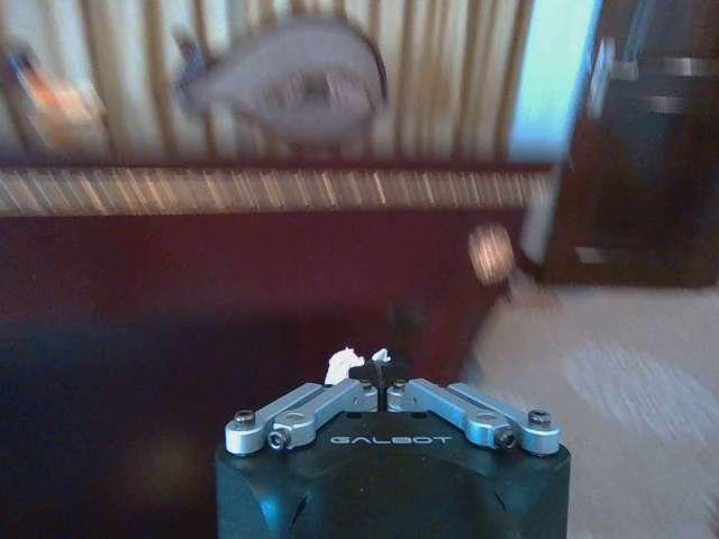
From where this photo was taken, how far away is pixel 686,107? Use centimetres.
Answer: It's 160.6 centimetres away.
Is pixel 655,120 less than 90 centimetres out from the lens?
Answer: No
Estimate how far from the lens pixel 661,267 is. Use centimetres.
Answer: Maybe 191.3 centimetres.
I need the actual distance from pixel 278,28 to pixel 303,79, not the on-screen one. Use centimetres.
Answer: It comes to 18.6 centimetres.
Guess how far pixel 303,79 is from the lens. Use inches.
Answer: Estimated at 60.8 inches.
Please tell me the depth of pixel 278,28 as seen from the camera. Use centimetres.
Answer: It's roughly 150.8 centimetres from the lens.
